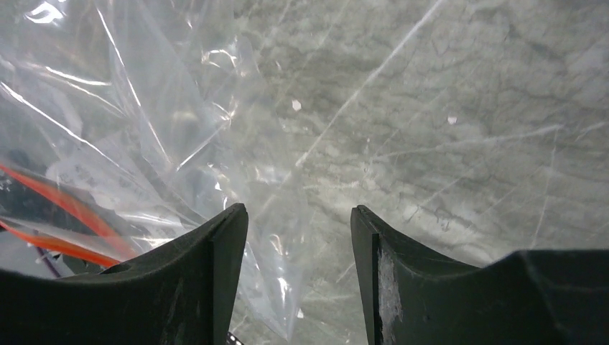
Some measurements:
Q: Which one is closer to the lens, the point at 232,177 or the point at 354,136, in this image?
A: The point at 354,136.
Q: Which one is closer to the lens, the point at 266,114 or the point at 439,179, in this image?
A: The point at 439,179.
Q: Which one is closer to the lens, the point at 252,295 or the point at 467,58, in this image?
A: The point at 467,58.
